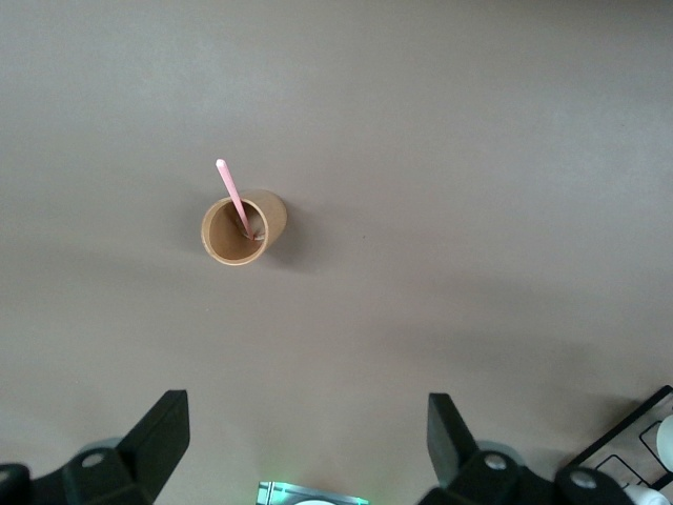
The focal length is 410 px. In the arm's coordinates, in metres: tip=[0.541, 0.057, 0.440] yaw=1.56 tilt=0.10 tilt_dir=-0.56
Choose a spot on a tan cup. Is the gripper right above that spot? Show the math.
Tan cup: at (225, 241)
Where the gripper would land: (344, 234)
Gap right in the picture ≈ -0.143 m
Gap up in the picture ≈ 0.007 m
Picture right, in the arm's axes = (cos(yaw), sin(yaw)) = (cos(1.56), sin(1.56)) = (0.011, 1.000)
Picture up, in the arm's axes = (-sin(yaw), cos(yaw)) = (-1.000, 0.011)
Move = gap right × picture right + gap up × picture up = -0.143 × (0.011, 1.000) + 0.007 × (-1.000, 0.011) = (-0.009, -0.143) m
Target = tip + move = (0.541, 0.057) + (-0.009, -0.143) = (0.532, -0.086) m
Length of the move = √((-0.009)² + (-0.143)²) = 0.143 m
Lined up (within 0.02 m)? 0.143 ≥ 0.02, so no
